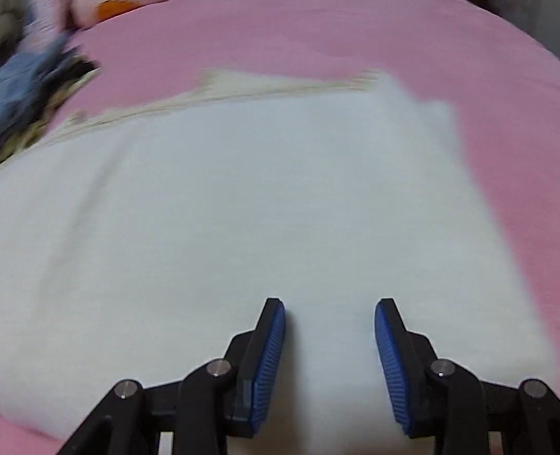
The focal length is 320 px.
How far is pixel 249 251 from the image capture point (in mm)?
143

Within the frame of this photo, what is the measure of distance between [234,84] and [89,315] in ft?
0.767

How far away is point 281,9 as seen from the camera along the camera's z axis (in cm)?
52.0

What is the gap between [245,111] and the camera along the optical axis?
0.224 m

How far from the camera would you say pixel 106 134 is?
23.1cm

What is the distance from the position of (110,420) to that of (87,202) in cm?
15.8

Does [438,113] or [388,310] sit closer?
[388,310]

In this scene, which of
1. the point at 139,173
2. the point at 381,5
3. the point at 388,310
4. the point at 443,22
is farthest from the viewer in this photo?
the point at 381,5

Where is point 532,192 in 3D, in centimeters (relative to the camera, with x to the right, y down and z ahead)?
(17.0, -2.4, 16.4)

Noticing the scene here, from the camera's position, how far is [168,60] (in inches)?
16.52

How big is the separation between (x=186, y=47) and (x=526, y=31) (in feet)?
4.943

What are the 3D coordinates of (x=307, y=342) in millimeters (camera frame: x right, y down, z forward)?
(9, 43, 113)

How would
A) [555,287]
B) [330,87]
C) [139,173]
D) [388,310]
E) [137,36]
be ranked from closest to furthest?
[388,310], [555,287], [139,173], [330,87], [137,36]

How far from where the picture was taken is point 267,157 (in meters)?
0.185

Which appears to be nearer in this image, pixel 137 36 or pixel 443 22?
pixel 443 22

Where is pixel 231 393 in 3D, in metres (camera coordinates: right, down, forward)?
(-0.014, 0.042, 0.072)

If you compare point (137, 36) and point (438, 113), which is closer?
point (438, 113)

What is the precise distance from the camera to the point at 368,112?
0.207m

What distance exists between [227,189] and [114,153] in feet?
0.362

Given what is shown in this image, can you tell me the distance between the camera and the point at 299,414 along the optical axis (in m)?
0.097

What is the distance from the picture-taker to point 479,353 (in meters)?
0.095

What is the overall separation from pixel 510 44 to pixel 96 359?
24.34 inches

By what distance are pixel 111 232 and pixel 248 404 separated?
13.4cm
